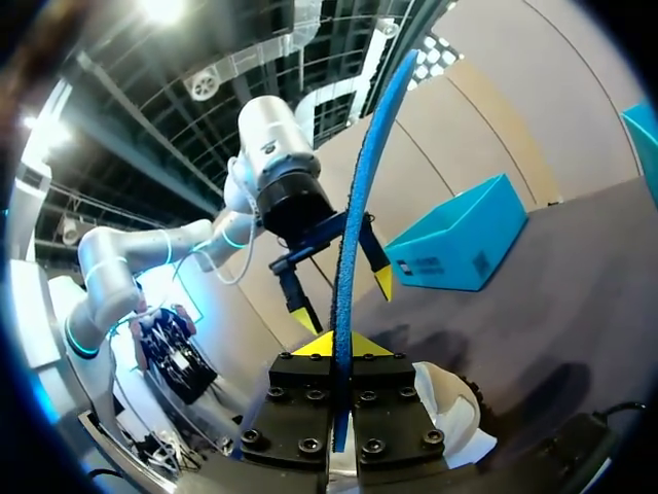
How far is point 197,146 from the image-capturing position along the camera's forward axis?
3.996 meters

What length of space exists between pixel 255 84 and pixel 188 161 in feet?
8.169

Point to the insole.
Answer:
[366,195]

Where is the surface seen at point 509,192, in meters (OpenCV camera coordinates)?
(0.421, -0.153, 0.416)

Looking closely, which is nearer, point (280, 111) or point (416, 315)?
point (280, 111)

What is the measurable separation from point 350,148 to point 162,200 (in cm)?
498.2

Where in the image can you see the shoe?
(451, 407)

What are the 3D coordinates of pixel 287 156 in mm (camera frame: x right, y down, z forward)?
(-70, -119, 243)

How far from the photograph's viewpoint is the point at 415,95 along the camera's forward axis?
165.3 centimetres

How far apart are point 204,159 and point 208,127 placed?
979mm

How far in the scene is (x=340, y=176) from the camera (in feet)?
6.043

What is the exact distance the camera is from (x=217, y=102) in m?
3.403

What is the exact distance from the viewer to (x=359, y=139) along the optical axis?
1.823 metres

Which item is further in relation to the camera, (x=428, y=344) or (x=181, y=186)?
(x=181, y=186)

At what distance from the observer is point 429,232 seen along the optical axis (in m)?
0.752

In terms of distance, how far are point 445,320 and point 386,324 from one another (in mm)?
189

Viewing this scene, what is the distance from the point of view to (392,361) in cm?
8.0

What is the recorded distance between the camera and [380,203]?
1.875 meters
